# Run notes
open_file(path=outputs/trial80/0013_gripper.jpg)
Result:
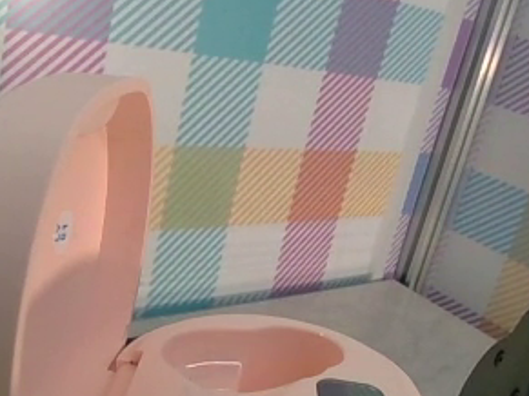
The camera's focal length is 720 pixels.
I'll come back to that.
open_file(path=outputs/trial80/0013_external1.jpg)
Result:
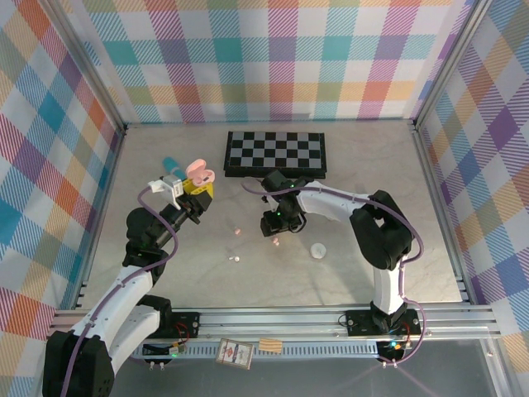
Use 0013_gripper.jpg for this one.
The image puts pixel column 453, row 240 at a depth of 0.98 metres.
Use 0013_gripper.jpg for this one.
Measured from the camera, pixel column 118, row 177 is 0.10 metres away.
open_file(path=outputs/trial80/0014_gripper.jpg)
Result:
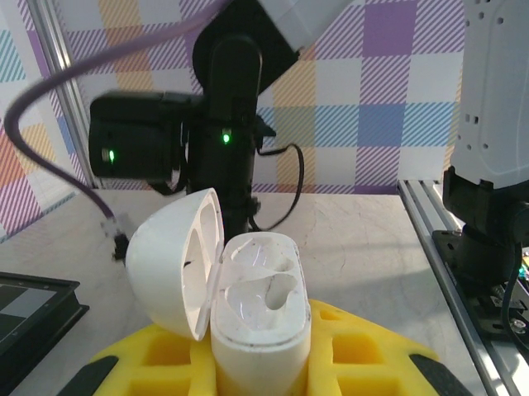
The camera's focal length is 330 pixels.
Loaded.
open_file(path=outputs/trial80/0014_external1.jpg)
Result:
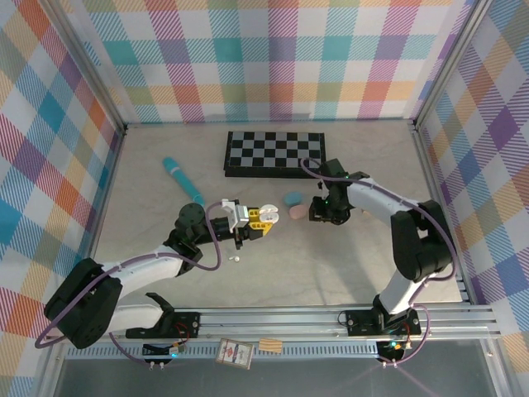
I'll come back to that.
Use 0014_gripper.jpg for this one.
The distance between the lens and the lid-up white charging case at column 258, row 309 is 0.07 metres.
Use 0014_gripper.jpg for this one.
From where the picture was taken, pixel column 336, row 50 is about 0.61 metres away.
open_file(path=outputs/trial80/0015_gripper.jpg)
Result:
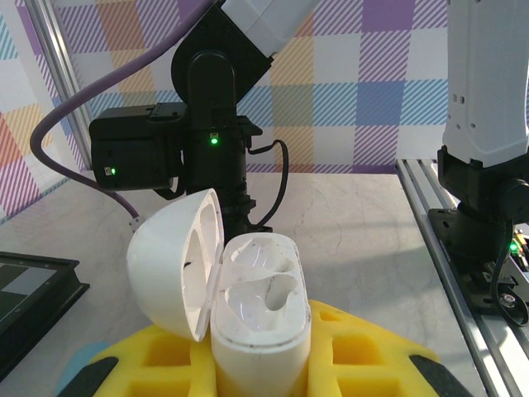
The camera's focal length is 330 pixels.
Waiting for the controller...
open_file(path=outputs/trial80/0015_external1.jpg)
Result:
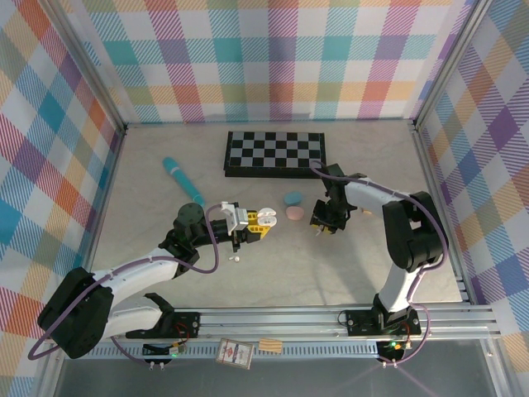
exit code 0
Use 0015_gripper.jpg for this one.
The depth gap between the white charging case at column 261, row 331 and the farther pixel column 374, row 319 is 0.28 metres.
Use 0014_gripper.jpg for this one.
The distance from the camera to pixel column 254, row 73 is 0.21 metres.
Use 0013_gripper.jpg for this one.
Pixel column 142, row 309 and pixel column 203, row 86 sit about 0.24 metres from each other.
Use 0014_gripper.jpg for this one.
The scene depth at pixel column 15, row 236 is 0.59 metres.
